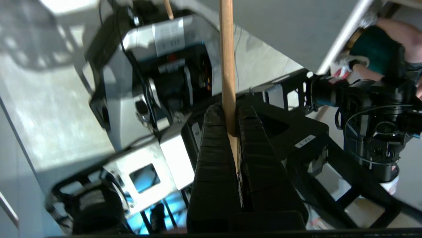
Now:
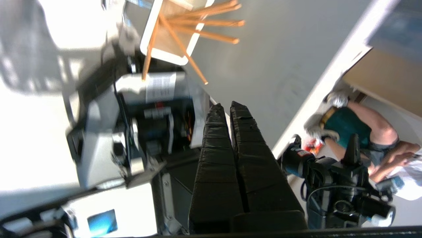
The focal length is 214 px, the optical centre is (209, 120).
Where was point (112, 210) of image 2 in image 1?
[151, 164]
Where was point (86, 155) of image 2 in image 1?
[113, 121]
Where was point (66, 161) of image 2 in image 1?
[96, 131]
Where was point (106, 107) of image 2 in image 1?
[119, 70]
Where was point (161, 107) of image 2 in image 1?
[175, 60]
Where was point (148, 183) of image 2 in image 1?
[179, 134]
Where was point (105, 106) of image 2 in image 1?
[117, 69]
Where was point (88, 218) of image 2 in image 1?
[130, 175]
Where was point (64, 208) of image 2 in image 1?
[107, 169]
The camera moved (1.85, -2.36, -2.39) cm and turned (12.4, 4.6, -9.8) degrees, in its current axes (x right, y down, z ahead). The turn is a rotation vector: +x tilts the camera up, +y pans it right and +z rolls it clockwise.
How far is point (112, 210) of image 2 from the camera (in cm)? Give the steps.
In image 1: (151, 164)
Lens distortion: small
Corrected for the turn = (151, 164) rotated by (-12.4, -4.6, 9.8) degrees = (116, 204)
Parallax in y = 204 - 210 = -6 px, too small to triangulate
Depth by eye ≈ 45.0 cm
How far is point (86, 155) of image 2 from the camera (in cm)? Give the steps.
In image 1: (113, 121)
Lens distortion: small
Corrected for the turn = (113, 121) rotated by (-12.4, -4.6, 9.8) degrees = (87, 150)
Parallax in y = 150 - 155 = -5 px, too small to triangulate
Depth by eye ≈ 74.9 cm
